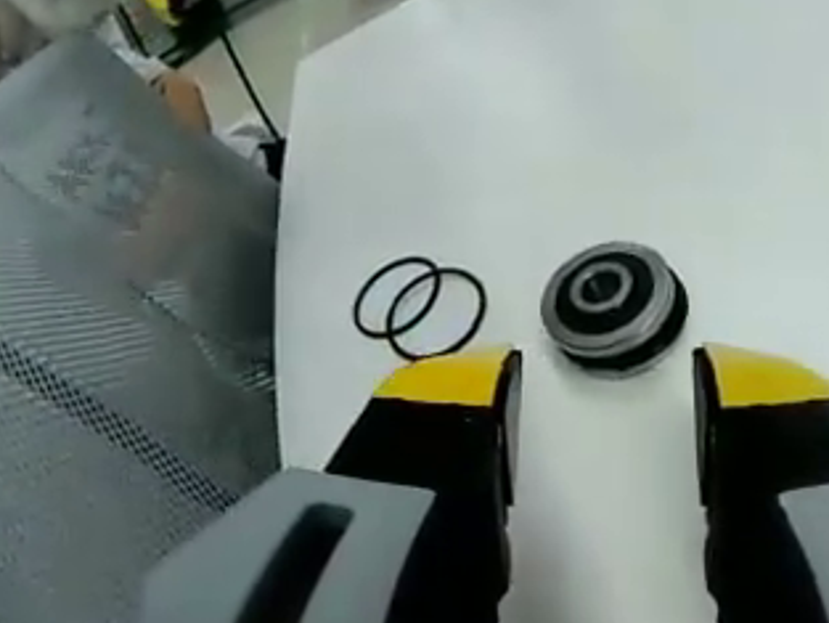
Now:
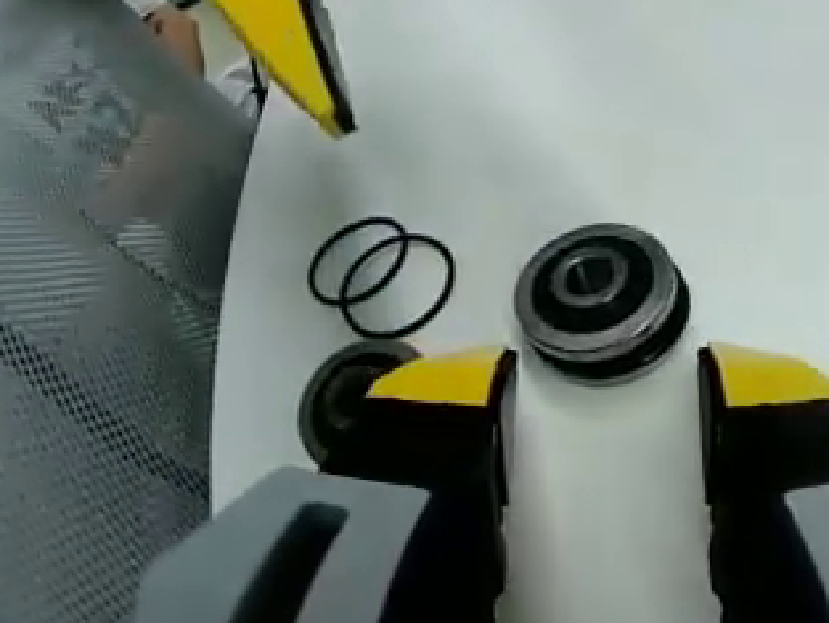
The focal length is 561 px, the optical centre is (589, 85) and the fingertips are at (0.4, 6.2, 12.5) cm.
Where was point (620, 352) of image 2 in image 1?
[629, 347]
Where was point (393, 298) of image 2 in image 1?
[433, 326]
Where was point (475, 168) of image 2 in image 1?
[486, 200]
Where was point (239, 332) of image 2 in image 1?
[294, 372]
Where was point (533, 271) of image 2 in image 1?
[555, 287]
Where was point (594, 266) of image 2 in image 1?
[604, 278]
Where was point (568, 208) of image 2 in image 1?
[575, 230]
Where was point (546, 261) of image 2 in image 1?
[565, 277]
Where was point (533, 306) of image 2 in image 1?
[557, 317]
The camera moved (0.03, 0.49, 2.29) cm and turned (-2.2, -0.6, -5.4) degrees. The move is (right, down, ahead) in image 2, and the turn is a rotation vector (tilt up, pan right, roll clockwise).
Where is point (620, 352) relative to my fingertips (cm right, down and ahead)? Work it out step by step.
Same point in image 1: (629, 347)
Lens distortion: too large to triangulate
Estimated depth ≈ 11.8 cm
Right of the camera ≈ 0.7 cm
Down from the camera ≈ 6.1 cm
From the fingertips = (right, down, depth) - fingertips = (0.7, 6.1, 11.8) - (0.4, 6.2, 12.5) = (0.3, -0.1, -0.7) cm
If I closed now, would that point be between the fingertips? yes
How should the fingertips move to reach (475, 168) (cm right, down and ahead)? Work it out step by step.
Same point in image 1: (486, 200)
Lens distortion: small
With the camera's turn undone = (486, 200) rotated by (2.2, 0.6, 5.4) degrees = (483, 168)
Shift in x = 483 - 475 = 8 px, too small to triangulate
Estimated depth ≈ 21.9 cm
Right of the camera = (x - centre x) × depth / focal length = (475 - 589) × 21.9 / 561 = -4.5 cm
Down from the camera = (y - centre y) × depth / focal length = (168 - 85) × 21.9 / 561 = 3.2 cm
From the fingertips = (right, down, depth) - fingertips = (-4.5, 3.2, 21.9) - (0.4, 6.2, 12.5) = (-4.9, -3.0, 9.4) cm
If I closed now, would that point be between the fingertips? no
